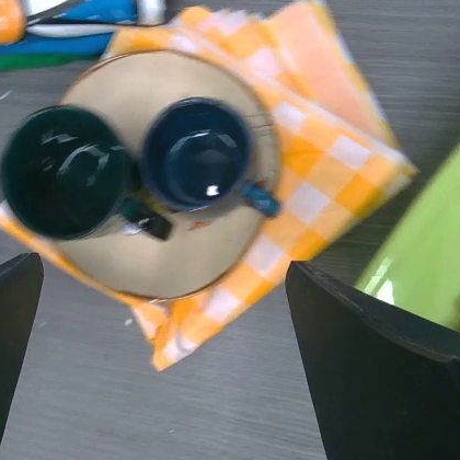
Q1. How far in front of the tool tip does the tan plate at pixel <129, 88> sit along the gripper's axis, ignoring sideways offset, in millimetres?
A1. Estimated 223 millimetres.

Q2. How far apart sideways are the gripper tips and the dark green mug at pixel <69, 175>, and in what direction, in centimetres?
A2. 7.4 centimetres to the left, roughly.

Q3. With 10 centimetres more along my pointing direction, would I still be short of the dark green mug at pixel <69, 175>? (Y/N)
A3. Y

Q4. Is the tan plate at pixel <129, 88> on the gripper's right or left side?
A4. It's left for the tan plate at pixel <129, 88>.

